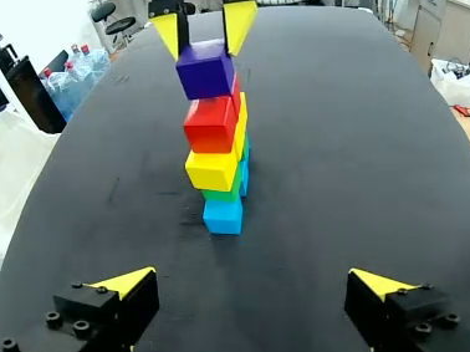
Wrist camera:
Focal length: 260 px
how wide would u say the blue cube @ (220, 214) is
1.4 inches

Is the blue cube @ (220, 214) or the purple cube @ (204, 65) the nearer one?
the purple cube

